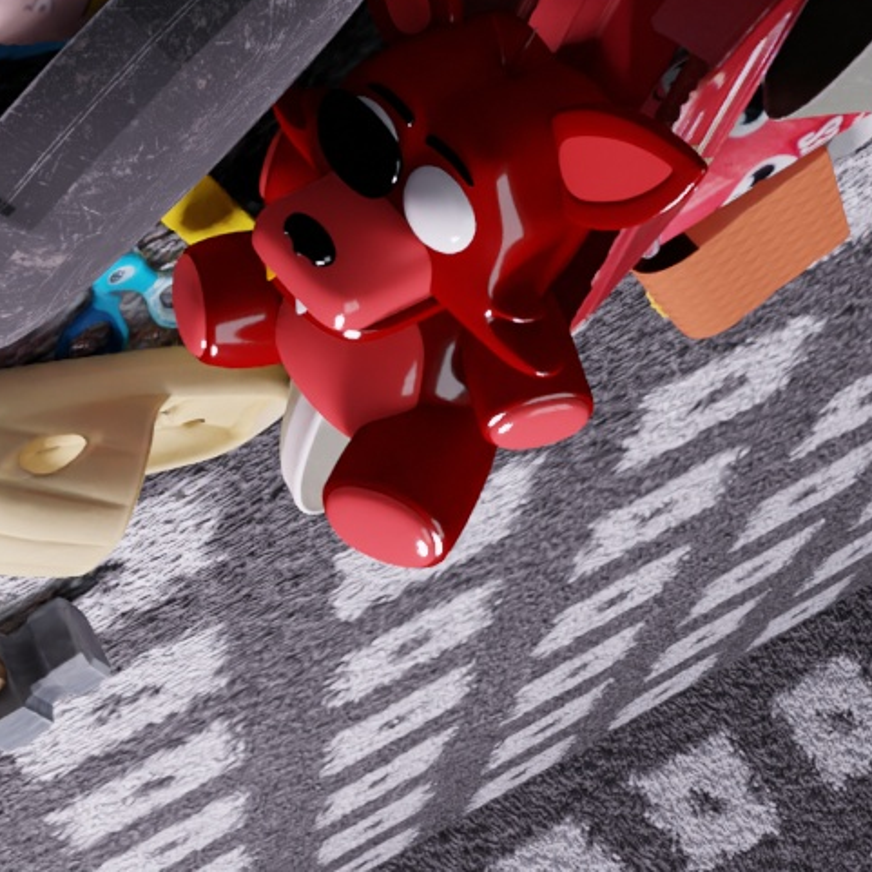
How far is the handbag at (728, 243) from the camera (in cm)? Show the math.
Endpoints: (649, 302), (837, 179)
Physical size: about 12.0 cm
Apparent size = sqrt((837 - 649)^2 + (302 - 179)^2) = 225 px
Focal length: about 1660 px
Distance from the camera = focal length * physical size / apparent size = 1660 * 12.0 / 225 = 88.5 cm
